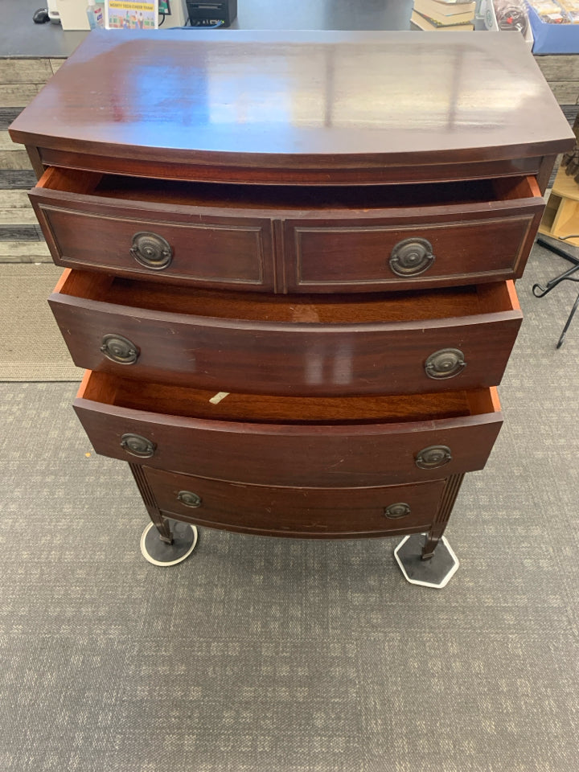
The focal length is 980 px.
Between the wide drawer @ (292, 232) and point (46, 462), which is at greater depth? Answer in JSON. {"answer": "point (46, 462)"}
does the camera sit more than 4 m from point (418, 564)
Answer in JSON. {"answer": false}
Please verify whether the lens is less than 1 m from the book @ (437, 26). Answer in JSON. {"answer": false}
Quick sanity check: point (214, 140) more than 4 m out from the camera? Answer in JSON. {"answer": false}
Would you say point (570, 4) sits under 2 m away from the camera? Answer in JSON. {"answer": false}
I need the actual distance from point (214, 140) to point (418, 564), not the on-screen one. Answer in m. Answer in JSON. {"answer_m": 1.20}
